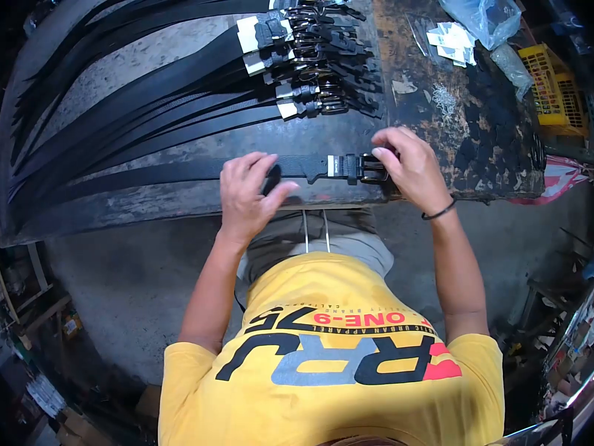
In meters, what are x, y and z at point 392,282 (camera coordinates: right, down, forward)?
(0.668, 0.409, 1.450)

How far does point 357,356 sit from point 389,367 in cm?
3.6

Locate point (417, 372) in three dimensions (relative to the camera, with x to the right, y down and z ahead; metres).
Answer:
(0.118, 0.145, 0.164)

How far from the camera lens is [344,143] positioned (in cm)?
36.6

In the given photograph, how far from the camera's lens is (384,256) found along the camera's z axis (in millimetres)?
531

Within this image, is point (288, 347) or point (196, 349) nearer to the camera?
point (288, 347)

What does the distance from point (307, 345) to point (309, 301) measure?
79 mm

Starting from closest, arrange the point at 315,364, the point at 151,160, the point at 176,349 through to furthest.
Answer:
1. the point at 315,364
2. the point at 176,349
3. the point at 151,160

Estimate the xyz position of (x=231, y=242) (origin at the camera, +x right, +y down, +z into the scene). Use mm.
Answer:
(-98, 29, 330)

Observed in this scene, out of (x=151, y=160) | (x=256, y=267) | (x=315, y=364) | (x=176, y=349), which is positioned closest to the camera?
(x=315, y=364)

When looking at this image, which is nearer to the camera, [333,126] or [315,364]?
[315,364]

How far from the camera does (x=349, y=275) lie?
0.339 meters

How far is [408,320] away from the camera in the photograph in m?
0.230

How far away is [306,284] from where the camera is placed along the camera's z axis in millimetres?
337

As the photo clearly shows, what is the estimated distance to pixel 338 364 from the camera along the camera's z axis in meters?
0.182

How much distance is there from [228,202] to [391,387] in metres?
0.307

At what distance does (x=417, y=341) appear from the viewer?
0.198 metres

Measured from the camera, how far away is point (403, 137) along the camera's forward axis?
0.253 m

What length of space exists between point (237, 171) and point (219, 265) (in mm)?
143

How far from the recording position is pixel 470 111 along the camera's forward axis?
343 mm

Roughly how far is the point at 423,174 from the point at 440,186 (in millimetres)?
30

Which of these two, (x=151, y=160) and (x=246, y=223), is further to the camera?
(x=151, y=160)

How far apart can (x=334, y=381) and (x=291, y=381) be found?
0.039 metres
